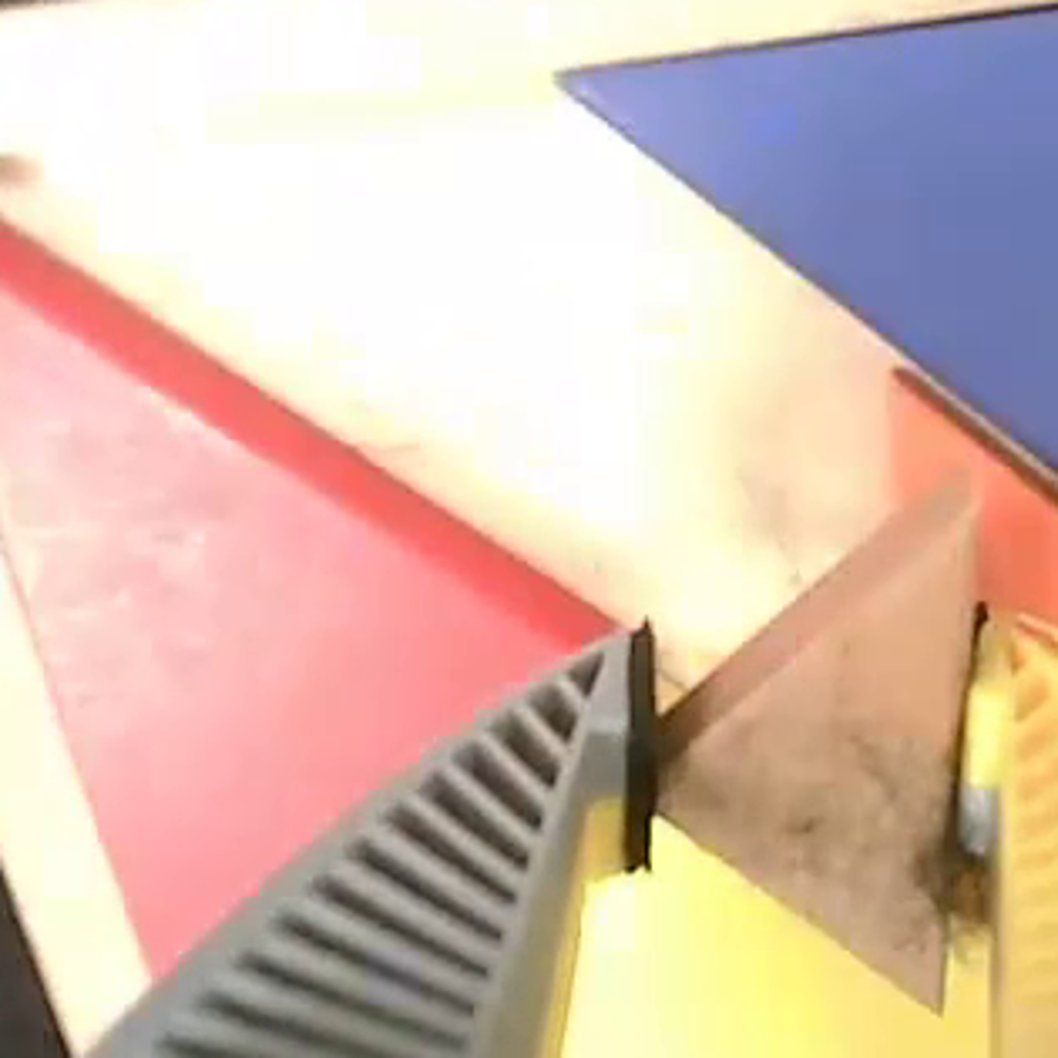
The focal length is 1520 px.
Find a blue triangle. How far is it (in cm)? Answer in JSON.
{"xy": [985, 203], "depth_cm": 12.0}
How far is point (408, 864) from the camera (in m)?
0.097
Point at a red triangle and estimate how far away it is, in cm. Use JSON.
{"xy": [193, 565], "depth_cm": 13.5}
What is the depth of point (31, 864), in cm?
14.3
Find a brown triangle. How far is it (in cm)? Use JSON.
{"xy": [834, 787], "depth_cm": 11.7}
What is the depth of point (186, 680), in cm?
13.9
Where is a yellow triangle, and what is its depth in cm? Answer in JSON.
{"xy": [730, 1042], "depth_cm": 15.1}
